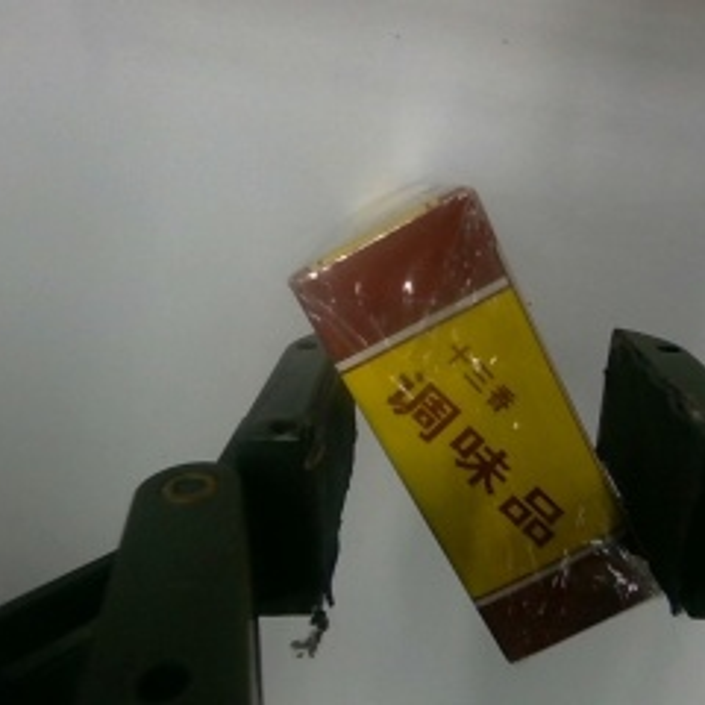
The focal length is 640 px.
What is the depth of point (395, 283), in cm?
7.7
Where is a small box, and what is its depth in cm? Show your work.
Pixel: (462, 412)
Opposite edges: (395, 469), (563, 385)
Size in pixels = sqrt((563 - 395)**2 + (469 - 385)**2) = 188 px
Actual size ~ 2.9 cm
Depth = focal length * actual size / size in pixels = 640 * 2.9 / 188 = 9.9 cm
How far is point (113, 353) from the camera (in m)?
0.19
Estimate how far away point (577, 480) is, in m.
0.09
